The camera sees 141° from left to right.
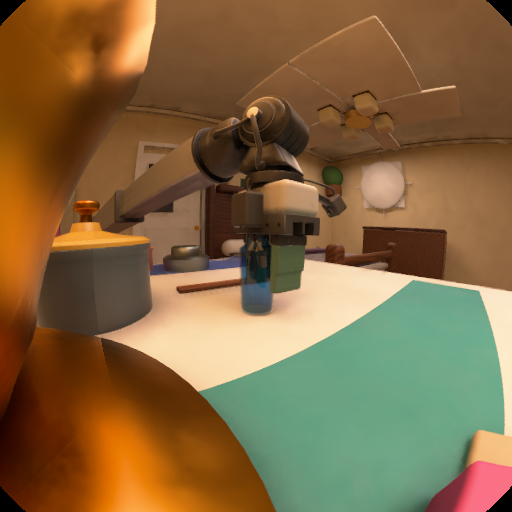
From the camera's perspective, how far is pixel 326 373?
0.116m

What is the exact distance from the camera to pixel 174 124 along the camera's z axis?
2.355 meters

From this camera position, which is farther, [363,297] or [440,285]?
[440,285]

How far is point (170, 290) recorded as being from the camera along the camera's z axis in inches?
11.97

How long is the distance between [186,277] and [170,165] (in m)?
0.217

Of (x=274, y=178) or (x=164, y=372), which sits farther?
(x=274, y=178)

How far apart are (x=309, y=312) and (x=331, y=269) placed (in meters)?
0.308

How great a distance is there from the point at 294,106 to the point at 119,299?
2184 mm

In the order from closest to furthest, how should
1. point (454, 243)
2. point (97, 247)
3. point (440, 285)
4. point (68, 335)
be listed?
point (68, 335)
point (97, 247)
point (440, 285)
point (454, 243)

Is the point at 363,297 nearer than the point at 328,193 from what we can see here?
Yes

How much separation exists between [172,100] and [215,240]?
2052mm

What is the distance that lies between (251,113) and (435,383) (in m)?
0.284

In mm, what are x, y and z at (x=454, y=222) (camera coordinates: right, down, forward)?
(3299, -557, 2292)

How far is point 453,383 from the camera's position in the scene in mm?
71

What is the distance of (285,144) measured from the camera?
208mm

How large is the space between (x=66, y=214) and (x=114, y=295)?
2.372 m

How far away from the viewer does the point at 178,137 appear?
2.425 metres

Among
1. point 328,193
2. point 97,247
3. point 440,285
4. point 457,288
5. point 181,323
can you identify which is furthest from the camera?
point 328,193

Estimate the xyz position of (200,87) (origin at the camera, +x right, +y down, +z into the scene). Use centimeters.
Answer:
(-67.2, -204.0, 186.8)

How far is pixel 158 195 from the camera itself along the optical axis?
0.337 meters

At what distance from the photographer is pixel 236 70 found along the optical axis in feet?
5.264

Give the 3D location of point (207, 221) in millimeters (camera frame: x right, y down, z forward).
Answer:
(-624, -444, 2598)

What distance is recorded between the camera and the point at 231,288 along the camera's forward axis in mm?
329
